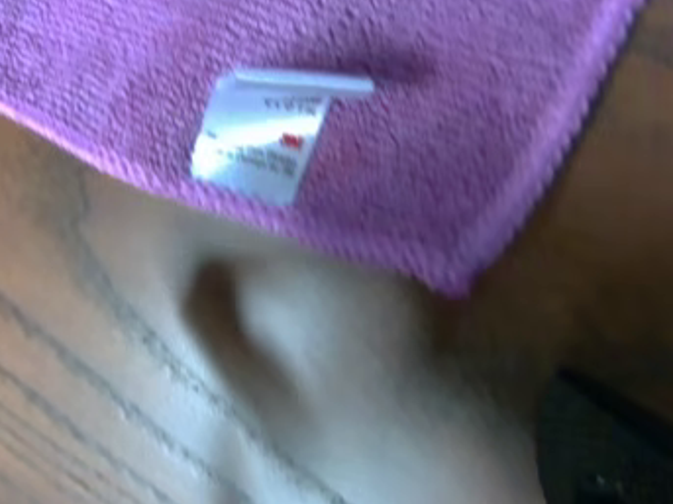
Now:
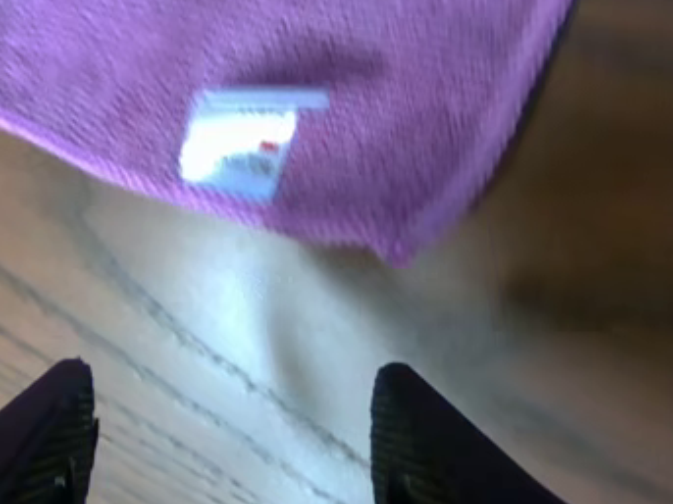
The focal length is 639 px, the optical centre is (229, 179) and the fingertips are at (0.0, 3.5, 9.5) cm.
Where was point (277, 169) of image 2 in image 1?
[301, 169]
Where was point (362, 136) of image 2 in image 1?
[400, 136]
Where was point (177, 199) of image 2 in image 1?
[185, 197]
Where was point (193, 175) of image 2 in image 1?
[204, 171]
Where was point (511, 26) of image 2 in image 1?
[577, 17]
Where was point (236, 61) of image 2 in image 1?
[264, 44]
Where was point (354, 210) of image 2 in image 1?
[391, 222]
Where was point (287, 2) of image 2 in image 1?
out of view
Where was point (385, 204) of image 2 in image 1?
[428, 217]
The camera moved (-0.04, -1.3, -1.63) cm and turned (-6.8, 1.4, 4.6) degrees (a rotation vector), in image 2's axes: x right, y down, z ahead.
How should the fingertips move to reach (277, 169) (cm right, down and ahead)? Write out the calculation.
In image 1: (301, 169)
Lens distortion: small
With the camera's turn undone = (301, 169) rotated by (6.8, -1.4, -4.6) degrees = (282, 88)
Shift in y = 88 - 169 = -81 px
Pixels from centre = 88 - 179 = -91 px
Depth = (focal length * move down - pixels from centre * move ahead) / shift = (639 * (-1.3) - (-91) * (-1.63)) / (-81) = (-830.7 - 148.33) / (-81) = -979.03 / (-81) = 12.1 cm
Right of the camera = (x - centre x) * depth / focal length = (277 - 229) * 12.1 / 639 = 0.9 cm
Down from the camera = (y - centre y) * depth / focal length = (169 - 179) * 12.1 / 639 = -0.2 cm
Offset = (right, down, depth) - fingertips = (0.9, -0.2, 12.1) - (0.0, 3.5, 9.5) = (0.9, -3.7, 2.6) cm
Between the fingers? no
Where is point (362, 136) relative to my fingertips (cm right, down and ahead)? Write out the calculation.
In image 1: (400, 136)
Lens distortion: small
With the camera's turn undone = (400, 136) rotated by (6.8, -1.4, -4.6) degrees = (379, 46)
Shift in y = 46 - 136 = -90 px
Pixels from centre = 46 - 179 = -133 px
Depth = (focal length * move down - pixels from centre * move ahead) / shift = (639 * (-1.3) - (-133) * (-1.63)) / (-90) = (-830.7 - 216.79) / (-90) = -1047.49 / (-90) = 11.6 cm
Right of the camera = (x - centre x) * depth / focal length = (362 - 229) * 11.6 / 639 = 2.4 cm
Down from the camera = (y - centre y) * depth / focal length = (136 - 179) * 11.6 / 639 = -0.8 cm
Offset = (right, down, depth) - fingertips = (2.4, -0.8, 11.6) - (0.0, 3.5, 9.5) = (2.4, -4.3, 2.1) cm
Between the fingers? no
